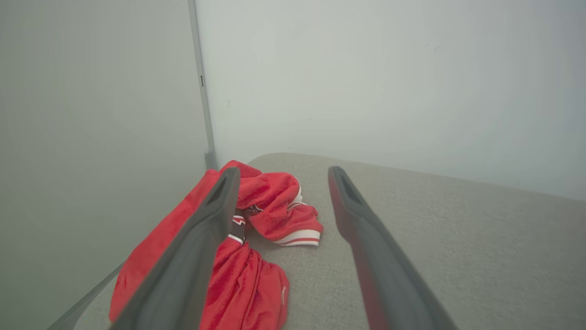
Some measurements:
Seen from the camera, which is farther off, the spot at pixel (518, 49) or the spot at pixel (165, 11)?
(a) the spot at pixel (518, 49) (b) the spot at pixel (165, 11)
Answer: b
Depth of the spot at pixel (289, 96) from the viewer?
(a) 27.3 in (b) 44.6 in (c) 72.8 in (d) 118.9 in
Answer: a
The spot at pixel (92, 129) — depth?
(a) 10.3 in (b) 19.9 in
Answer: b
The spot at pixel (210, 240) or the spot at pixel (494, 257), farther from camera?
(a) the spot at pixel (210, 240) (b) the spot at pixel (494, 257)
Answer: b
The spot at pixel (350, 274) is how far from the camera?
(a) 5.9 in (b) 9.8 in
Answer: b
I want to know how far the spot at pixel (350, 274) is from the spot at pixel (165, 11).
(a) 267.9 in (b) 30.3 in (c) 129.6 in (d) 62.7 in
Answer: b
